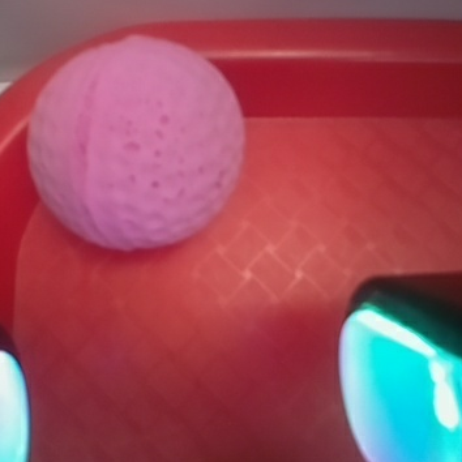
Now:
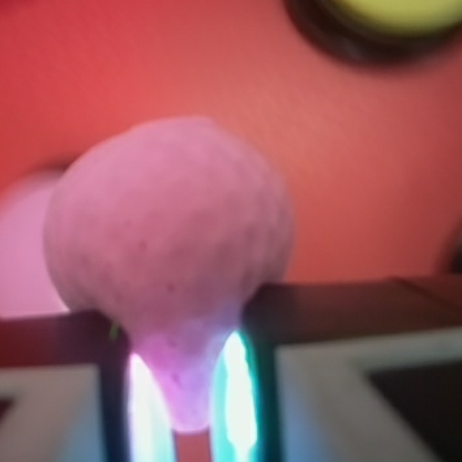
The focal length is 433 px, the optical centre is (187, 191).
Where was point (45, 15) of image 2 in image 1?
[297, 172]
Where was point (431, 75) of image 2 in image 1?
out of view
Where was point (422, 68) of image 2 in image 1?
out of view
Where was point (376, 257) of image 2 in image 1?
out of view
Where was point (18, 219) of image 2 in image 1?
out of view
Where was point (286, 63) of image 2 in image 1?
out of view
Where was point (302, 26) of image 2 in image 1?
out of view
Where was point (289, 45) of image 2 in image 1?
out of view
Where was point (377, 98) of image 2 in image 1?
out of view
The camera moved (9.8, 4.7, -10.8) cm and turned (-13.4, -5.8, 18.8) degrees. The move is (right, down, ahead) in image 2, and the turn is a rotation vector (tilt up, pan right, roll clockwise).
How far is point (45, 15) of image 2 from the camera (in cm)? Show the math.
In image 1: (297, 172)
Lens distortion: small
With the camera's turn undone = (297, 172) rotated by (13.4, 5.8, -18.8) degrees = (321, 21)
Shift in x = 321 - 45 = 276 px
Pixels from centre = 321 - 187 = 134 px
Depth = (focal length * move right - pixels from centre * move ahead) / shift = (433 * 9.8 - 134 * (-10.8)) / 276 = (4243.4 - (-1447.2)) / 276 = 5690.6 / 276 = 20.6 cm
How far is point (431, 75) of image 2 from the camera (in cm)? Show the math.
In image 1: out of view, so can't triangulate
Depth by eye ~ 18.0 cm
